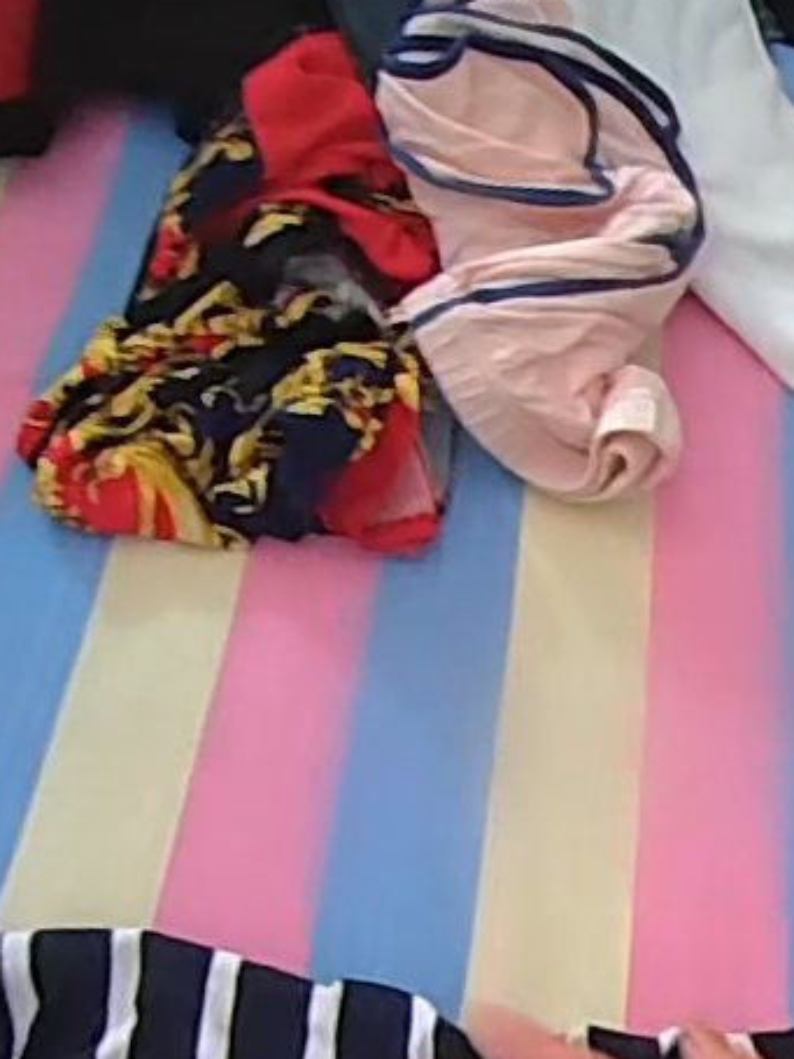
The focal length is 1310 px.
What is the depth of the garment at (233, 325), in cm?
58.0
